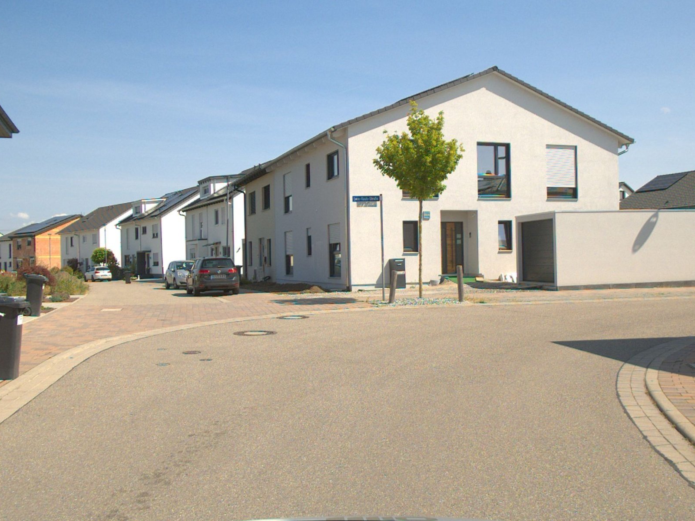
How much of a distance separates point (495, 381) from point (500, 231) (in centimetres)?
2186

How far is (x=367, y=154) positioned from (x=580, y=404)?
20.7 metres

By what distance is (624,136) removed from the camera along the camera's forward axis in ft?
102

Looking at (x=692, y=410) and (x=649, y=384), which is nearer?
(x=692, y=410)

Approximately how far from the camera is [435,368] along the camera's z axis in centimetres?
931

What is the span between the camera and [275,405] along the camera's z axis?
23.6 ft

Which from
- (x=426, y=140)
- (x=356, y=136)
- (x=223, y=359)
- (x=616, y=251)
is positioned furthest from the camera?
(x=356, y=136)

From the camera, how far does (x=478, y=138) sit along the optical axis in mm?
28790

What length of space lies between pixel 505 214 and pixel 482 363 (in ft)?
66.5

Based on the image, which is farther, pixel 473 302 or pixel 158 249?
pixel 158 249

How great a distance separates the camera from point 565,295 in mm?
21705

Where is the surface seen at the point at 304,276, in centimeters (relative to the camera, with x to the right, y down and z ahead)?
(-204, 73, 3288)

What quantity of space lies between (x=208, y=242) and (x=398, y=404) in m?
51.5

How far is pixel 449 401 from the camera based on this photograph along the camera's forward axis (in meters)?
7.35

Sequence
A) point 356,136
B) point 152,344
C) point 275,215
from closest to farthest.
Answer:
point 152,344
point 356,136
point 275,215

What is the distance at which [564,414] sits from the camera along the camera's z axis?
670 centimetres

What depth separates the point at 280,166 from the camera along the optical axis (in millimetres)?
34993

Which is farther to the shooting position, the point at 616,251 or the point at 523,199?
the point at 523,199

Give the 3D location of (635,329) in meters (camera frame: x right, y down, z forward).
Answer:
(5.60, 1.28, 13.66)

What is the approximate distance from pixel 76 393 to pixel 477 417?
436cm

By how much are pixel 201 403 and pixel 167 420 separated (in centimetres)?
78

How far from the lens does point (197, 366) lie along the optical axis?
9.59 m

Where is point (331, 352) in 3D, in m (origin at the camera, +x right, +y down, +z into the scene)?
(-0.24, 1.35, 10.77)
